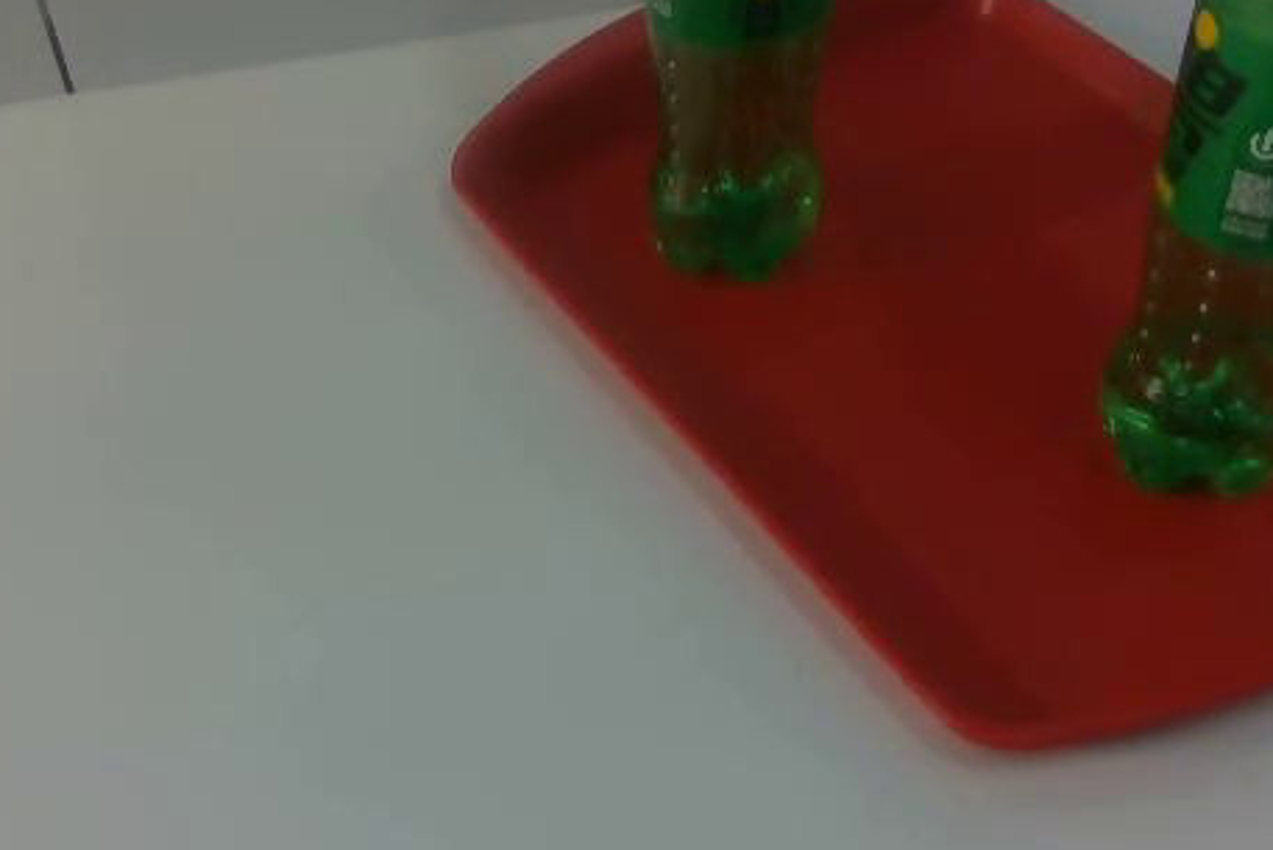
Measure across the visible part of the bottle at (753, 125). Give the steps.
Physical size ~ 5.0 cm
Edges: (664, 125), (811, 125)
Size in the image = 811 - 664 = 147 px
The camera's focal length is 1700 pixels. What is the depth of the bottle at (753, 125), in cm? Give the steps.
Depth = focal length * physical size / size in the image = 1700 * 5.0 / 147 = 57.8 cm
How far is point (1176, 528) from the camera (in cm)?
52.6
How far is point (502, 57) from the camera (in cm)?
72.1
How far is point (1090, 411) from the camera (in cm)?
56.1
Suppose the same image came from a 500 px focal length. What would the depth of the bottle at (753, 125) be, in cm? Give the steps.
Depth = focal length * physical size / size in the image = 500 * 5.0 / 147 = 17.0 cm
